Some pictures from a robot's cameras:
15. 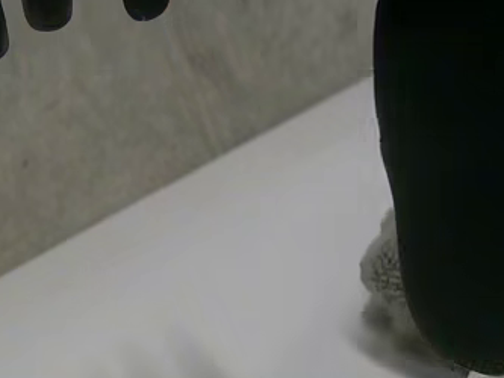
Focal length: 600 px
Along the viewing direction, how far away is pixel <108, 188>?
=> About 52.6 cm.
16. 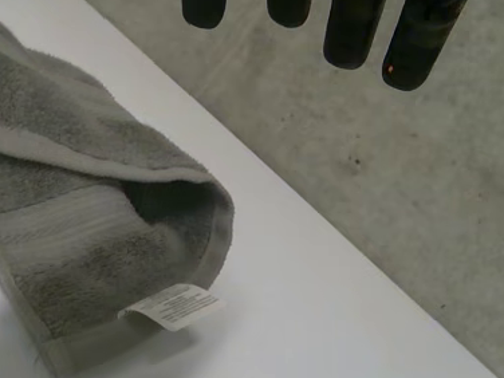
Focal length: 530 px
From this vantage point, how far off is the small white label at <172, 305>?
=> About 27.9 cm.
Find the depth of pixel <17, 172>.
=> About 28.6 cm.
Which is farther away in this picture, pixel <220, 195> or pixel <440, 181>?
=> Pixel <440, 181>.
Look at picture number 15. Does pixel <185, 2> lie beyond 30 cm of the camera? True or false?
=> True.
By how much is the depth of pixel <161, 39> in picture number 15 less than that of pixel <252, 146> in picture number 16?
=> 17.8 cm.
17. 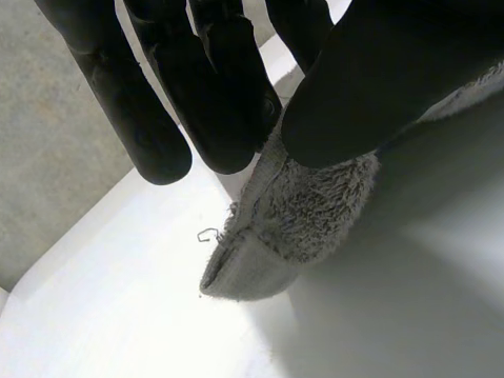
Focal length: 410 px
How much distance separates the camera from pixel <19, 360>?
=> About 42.6 cm.
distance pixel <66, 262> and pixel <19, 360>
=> About 15.9 cm.
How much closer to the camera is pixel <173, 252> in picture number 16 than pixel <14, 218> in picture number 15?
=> 17.6 cm.
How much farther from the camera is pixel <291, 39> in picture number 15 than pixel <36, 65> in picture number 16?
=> 21.6 cm.
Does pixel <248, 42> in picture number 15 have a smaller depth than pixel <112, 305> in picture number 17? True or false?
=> False.
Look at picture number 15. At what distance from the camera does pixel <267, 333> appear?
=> About 28.9 cm.
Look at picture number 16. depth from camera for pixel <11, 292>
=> About 24.5 cm.
